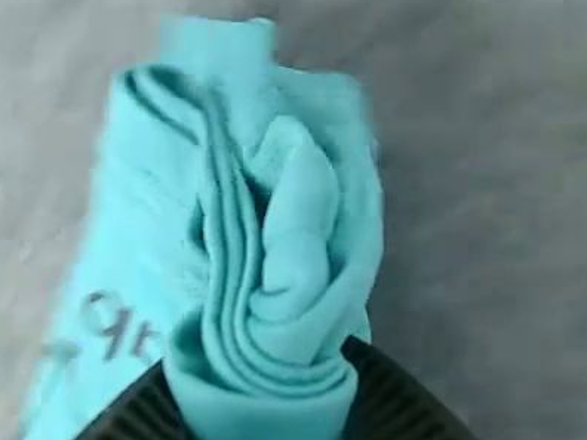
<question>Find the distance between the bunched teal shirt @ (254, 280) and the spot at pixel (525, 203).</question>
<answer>Approximately 101mm.</answer>
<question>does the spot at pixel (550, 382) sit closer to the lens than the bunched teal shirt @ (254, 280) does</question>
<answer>No.</answer>
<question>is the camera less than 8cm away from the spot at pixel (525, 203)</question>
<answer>No.</answer>
